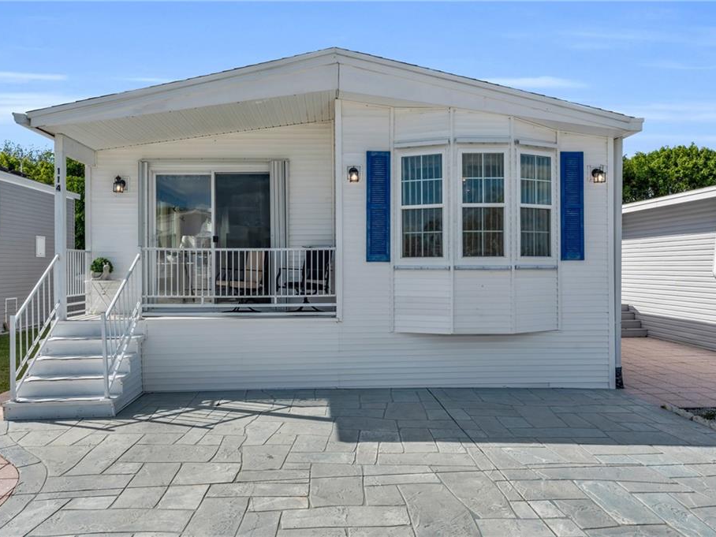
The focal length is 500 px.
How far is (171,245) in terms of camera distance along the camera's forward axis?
24.0 feet

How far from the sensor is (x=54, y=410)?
501cm

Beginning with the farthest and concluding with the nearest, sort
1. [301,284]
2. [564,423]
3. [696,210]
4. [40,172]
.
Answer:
[40,172] > [696,210] > [301,284] > [564,423]

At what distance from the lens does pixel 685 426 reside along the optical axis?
4.97 metres

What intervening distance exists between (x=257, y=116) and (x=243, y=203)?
4.63 ft

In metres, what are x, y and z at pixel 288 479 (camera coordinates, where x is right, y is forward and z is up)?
(-0.51, 3.63, -1.53)

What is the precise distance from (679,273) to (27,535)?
11.5 metres

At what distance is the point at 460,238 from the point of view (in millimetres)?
6061

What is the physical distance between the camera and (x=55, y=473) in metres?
3.72

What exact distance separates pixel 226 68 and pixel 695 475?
5.88 metres

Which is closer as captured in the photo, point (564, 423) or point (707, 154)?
point (564, 423)

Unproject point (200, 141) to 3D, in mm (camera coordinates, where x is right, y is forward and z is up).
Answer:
(-2260, 7141, 1822)

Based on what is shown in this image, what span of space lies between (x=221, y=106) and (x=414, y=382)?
4111 mm

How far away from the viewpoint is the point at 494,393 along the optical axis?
617 centimetres

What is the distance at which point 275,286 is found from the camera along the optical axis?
6.57m

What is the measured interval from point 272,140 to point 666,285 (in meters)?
8.86

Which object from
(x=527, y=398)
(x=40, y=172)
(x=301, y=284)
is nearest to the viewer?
(x=527, y=398)

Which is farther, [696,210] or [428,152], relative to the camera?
[696,210]

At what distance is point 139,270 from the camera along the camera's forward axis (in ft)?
21.9

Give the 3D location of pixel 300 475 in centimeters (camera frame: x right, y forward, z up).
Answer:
(-43, 371, -153)

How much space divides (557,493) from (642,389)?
3.77 m

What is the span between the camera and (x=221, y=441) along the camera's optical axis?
439cm

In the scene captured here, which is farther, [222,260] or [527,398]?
[222,260]
